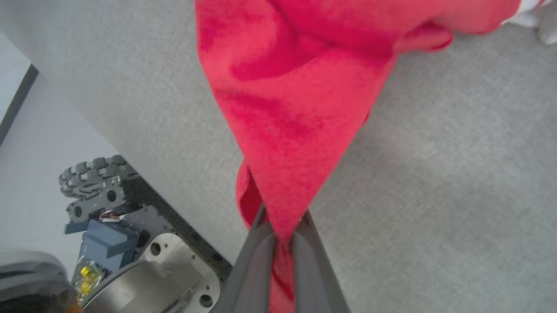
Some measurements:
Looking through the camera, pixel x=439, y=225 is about 14.5 cm away.
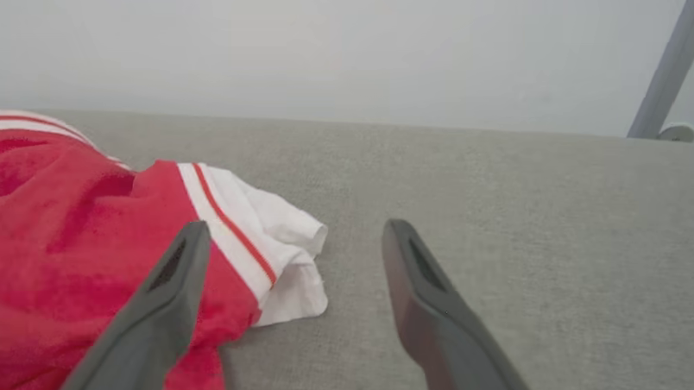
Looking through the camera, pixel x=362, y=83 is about 55.7 cm away.
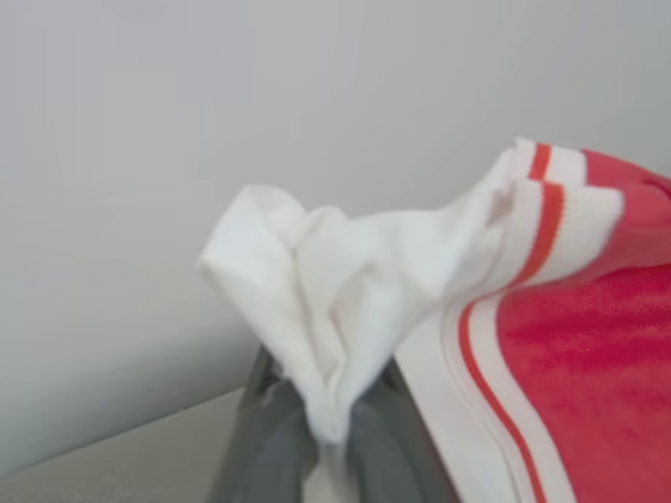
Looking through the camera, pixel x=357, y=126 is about 50.1 cm away.
